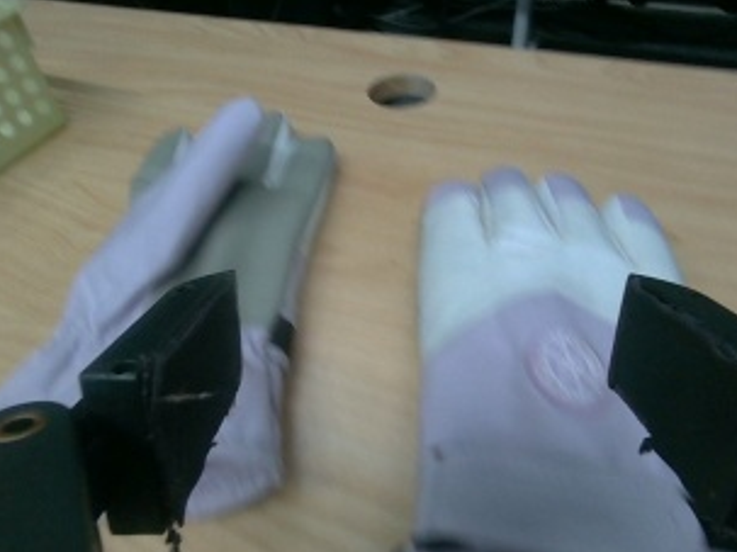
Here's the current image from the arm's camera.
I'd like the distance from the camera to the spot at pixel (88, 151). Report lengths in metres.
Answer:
I'd estimate 0.362 m.
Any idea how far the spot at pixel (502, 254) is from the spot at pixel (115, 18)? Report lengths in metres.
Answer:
roughly 0.488 m
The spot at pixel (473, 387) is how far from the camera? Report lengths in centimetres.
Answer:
Estimated at 17.9 cm.
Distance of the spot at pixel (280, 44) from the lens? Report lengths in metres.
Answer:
Maybe 0.450 m.
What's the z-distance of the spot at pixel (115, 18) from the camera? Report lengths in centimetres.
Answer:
I'd estimate 51.5 cm.
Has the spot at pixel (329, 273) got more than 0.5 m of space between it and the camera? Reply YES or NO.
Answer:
NO.
